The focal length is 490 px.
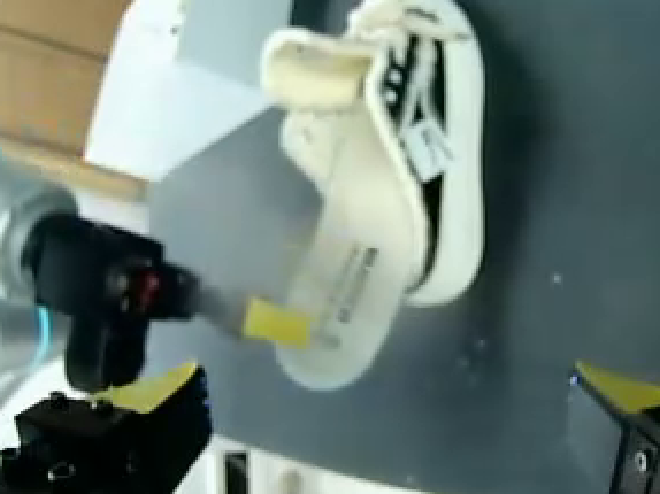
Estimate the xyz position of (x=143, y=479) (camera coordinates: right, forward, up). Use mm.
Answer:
(-38, 85, -47)

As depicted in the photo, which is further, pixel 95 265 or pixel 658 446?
pixel 95 265

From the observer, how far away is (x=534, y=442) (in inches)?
10.33

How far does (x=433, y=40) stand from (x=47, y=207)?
297mm

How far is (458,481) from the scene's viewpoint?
298mm

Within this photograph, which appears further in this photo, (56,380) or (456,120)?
(56,380)

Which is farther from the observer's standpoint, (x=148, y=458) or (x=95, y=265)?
(x=95, y=265)

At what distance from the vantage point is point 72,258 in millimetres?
272

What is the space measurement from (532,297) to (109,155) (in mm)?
658

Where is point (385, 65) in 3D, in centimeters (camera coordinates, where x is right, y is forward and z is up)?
(3.2, 28.2, 11.1)

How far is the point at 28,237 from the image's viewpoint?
28.5 cm

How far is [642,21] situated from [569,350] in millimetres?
213

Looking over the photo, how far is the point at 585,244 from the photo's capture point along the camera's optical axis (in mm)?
258

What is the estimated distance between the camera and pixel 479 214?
1.029 ft

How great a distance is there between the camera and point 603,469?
8.2 centimetres

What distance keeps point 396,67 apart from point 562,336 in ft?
0.646

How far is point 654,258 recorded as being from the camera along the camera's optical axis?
0.224m
